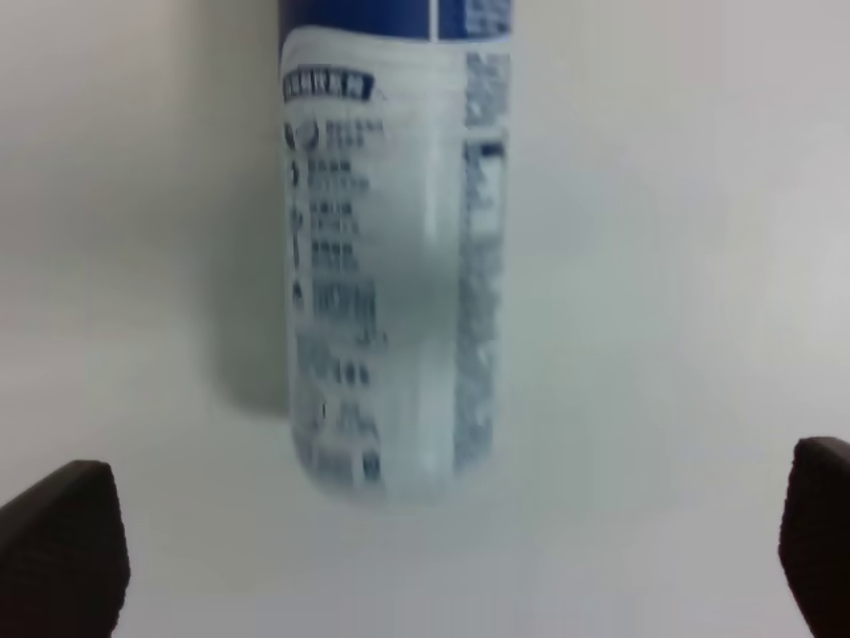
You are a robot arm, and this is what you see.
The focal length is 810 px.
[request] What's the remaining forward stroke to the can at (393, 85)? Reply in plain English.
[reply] The can is 2.3 inches ahead.
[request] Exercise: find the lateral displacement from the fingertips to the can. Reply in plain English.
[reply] Roughly 0.4 inches left for the can.
